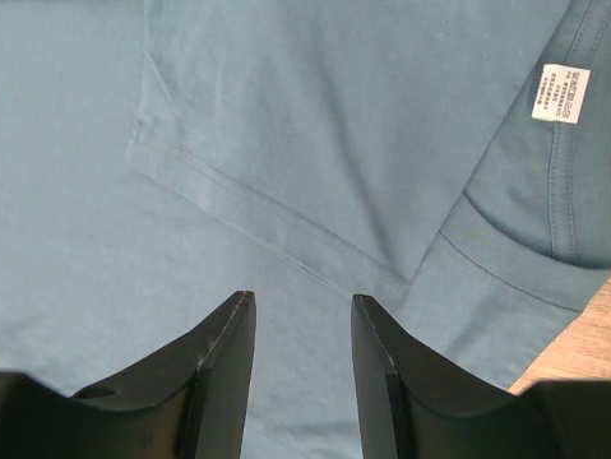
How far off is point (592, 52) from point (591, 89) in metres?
0.02

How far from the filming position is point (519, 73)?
0.805 feet

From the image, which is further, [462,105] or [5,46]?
[5,46]

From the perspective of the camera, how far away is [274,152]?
28.9 cm

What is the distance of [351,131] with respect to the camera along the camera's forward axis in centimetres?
27.4

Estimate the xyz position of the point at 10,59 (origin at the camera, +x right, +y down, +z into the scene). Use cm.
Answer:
(-19.9, -11.5, 33.9)

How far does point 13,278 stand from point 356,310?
0.32m

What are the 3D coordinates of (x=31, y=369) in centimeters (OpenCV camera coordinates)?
(-20.4, 10.4, 36.7)

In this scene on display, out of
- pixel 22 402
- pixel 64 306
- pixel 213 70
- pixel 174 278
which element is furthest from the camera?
pixel 64 306

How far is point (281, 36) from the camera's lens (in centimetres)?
28.0

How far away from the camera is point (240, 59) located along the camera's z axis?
0.947 ft

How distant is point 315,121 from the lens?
0.28 meters

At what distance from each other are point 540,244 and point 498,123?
6.5cm

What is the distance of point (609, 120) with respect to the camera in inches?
9.29

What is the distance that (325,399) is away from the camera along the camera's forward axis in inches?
11.73

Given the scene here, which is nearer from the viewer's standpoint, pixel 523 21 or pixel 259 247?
pixel 523 21

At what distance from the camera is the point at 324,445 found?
0.991 feet

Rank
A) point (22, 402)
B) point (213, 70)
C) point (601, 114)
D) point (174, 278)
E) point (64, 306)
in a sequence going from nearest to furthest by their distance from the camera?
point (22, 402) → point (601, 114) → point (213, 70) → point (174, 278) → point (64, 306)

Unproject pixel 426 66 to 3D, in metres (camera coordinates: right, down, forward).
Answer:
(0.062, -0.084, 0.258)

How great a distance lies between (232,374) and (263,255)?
19.2cm

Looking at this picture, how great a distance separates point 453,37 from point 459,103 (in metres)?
0.03

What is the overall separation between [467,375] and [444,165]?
0.19 meters

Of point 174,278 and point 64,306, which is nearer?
point 174,278
